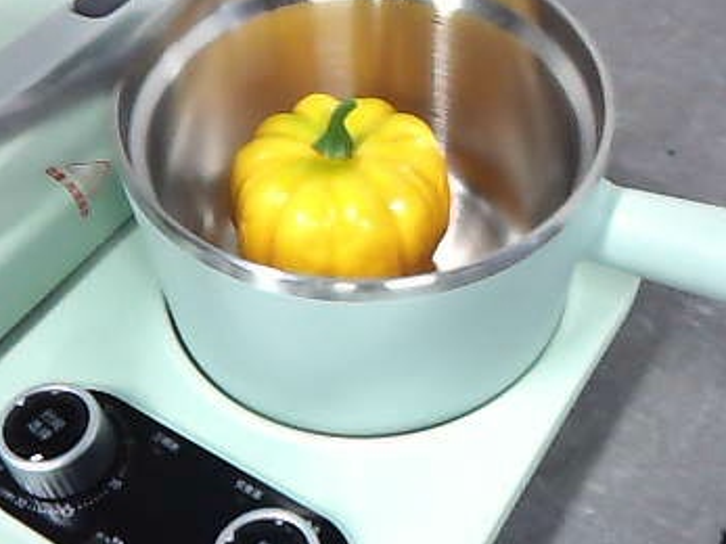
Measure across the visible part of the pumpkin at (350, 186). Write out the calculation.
Real size ≈ 7.9 cm
Opposite edges: (230, 177), (451, 195)
Size in pixels = √((451 - 230)² + (195 - 177)²) = 222 px
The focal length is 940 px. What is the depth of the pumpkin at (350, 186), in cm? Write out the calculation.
Distance = focal length × real size / size in pixels = 940 × 7.9 / 222 = 33.5 cm
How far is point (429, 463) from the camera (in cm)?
31.9
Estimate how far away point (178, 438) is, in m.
0.321
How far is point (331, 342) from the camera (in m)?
0.276
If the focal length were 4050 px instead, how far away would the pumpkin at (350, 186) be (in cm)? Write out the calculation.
Distance = focal length × real size / size in pixels = 4050 × 7.9 / 222 = 144.1 cm
